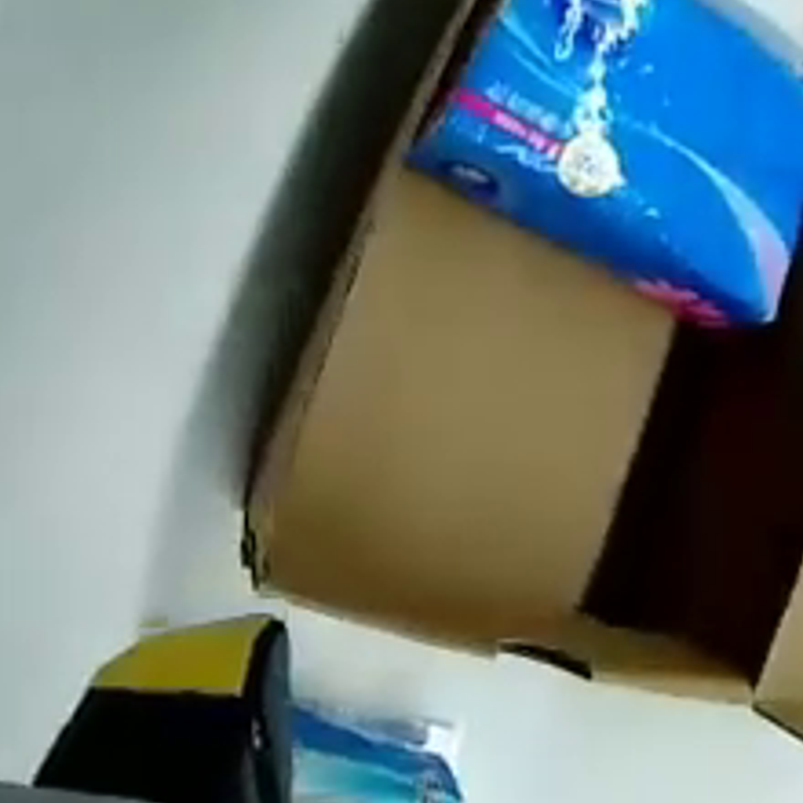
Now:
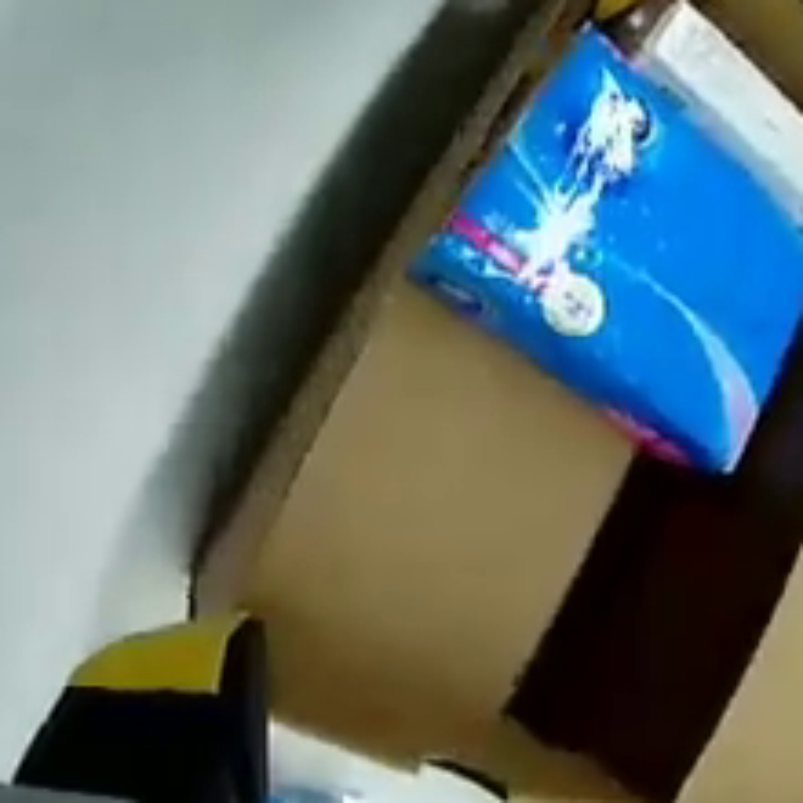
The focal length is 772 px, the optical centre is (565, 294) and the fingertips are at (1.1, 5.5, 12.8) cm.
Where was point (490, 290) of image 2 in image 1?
[503, 164]
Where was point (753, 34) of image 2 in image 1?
out of view
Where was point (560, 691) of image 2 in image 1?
[634, 572]
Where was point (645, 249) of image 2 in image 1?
[652, 106]
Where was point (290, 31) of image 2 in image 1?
out of view
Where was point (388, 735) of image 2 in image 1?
[459, 622]
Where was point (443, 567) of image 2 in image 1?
[496, 457]
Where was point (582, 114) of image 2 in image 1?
out of view
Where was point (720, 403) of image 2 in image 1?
[750, 253]
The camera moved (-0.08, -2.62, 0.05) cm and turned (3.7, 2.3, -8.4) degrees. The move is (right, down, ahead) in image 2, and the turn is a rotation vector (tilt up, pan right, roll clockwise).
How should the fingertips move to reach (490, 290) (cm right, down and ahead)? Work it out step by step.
Same point in image 1: (503, 164)
Lens distortion: small
Without the rotation = (503, 164) rotated by (-3.7, -2.3, 8.4) degrees = (488, 204)
Parallax in y = 204 - 290 = -86 px
Pixels from centre = 204 - 294 = -90 px
Depth = (focal length * move down - pixels from centre * move ahead) / parallax = (772 * (-2.62) - (-90) * 0.05) / (-86) = (-2022.64 - (-4.5)) / (-86) = -2018.14 / (-86) = 23.5 cm
Right of the camera = (x - centre x) * depth / focal length = (490 - 565) * 23.5 / 772 = -2.3 cm
Down from the camera = (y - centre y) * depth / focal length = (290 - 294) * 23.5 / 772 = -0.1 cm
Offset = (right, down, depth) - fingertips = (-2.3, -0.1, 23.5) - (1.1, 5.5, 12.8) = (-3.4, -5.6, 10.7) cm
Between the fingers? no
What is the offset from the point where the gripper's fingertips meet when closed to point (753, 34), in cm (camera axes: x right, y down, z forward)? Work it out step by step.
Same point in image 1: out of view, so can't triangulate
Depth: about 29.2 cm
Right of the camera: about 7.6 cm
Down from the camera: about -10.4 cm
Offset = (right, down, depth) - fingertips = (7.6, -10.4, 29.2) - (1.1, 5.5, 12.8) = (6.5, -15.9, 16.4) cm
Between the fingers? no
